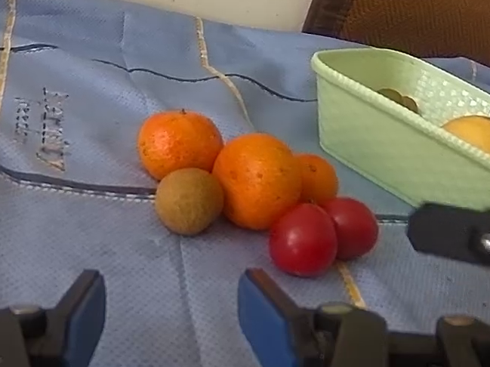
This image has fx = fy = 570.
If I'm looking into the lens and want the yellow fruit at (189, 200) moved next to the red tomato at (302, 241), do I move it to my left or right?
left
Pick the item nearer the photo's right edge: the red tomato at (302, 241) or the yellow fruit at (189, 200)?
the red tomato
